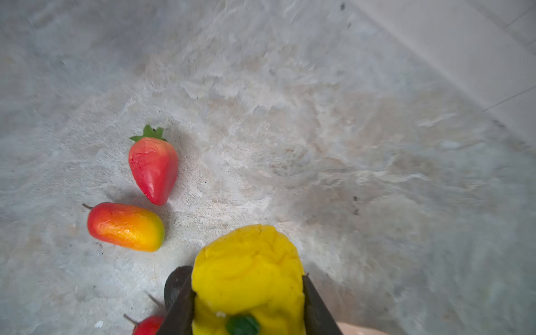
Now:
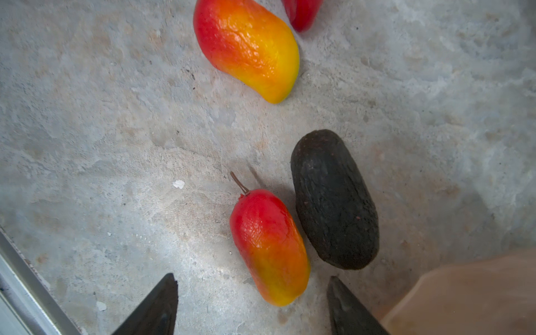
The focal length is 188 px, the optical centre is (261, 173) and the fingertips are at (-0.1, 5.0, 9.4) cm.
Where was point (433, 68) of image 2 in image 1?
[260, 191]
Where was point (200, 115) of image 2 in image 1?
[108, 270]
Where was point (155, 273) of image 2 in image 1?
out of view
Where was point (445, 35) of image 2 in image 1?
[262, 169]
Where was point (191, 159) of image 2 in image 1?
[106, 303]
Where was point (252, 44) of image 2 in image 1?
[123, 235]
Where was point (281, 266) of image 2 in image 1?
out of view
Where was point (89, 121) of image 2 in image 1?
[30, 299]
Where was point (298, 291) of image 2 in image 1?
out of view
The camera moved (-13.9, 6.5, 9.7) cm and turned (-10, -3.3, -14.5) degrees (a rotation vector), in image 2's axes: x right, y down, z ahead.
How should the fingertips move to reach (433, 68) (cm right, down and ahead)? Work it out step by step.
Match in image 1: (260, 191)
Lens distortion: small
With the camera's turn undone = (260, 191) rotated by (10, 3.3, 14.5) degrees = (270, 159)
Parallax in x = 270 − 433 = -163 px
Pixels from centre = 270 − 261 = 9 px
Depth = (focal length × move right − pixels from centre × move ahead) ÷ parallax = (188 × (-13.9) − 9 × 9.7) ÷ (-163) = (-2613.2 − 87.3) ÷ (-163) = -2700.5 ÷ (-163) = 16.6 cm
Right of the camera ≈ 15.2 cm
Down from the camera ≈ -8.8 cm
From the fingertips = (right, down, depth) − fingertips = (15.2, -8.8, 16.6) − (-0.1, 5.0, 9.4) = (15.3, -13.8, 7.2) cm
Between the fingers? no
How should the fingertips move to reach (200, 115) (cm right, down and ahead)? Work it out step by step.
Match in image 1: (108, 270)
Lens distortion: small
With the camera's turn undone = (108, 270) rotated by (10, 3.3, 14.5) degrees = (119, 194)
Parallax in x = 119 − 200 = -81 px
Pixels from centre = 119 − 261 = -142 px
Depth = (focal length × move right − pixels from centre × move ahead) ÷ parallax = (188 × (-13.9) − (-142) × 9.7) ÷ (-81) = (-2613.2 − (-1377.4)) ÷ (-81) = -1235.8 ÷ (-81) = 15.3 cm
Right of the camera ≈ -4.9 cm
Down from the camera ≈ -4.4 cm
From the fingertips = (right, down, depth) − fingertips = (-4.9, -4.4, 15.3) − (-0.1, 5.0, 9.4) = (-4.8, -9.4, 5.9) cm
Between the fingers? no
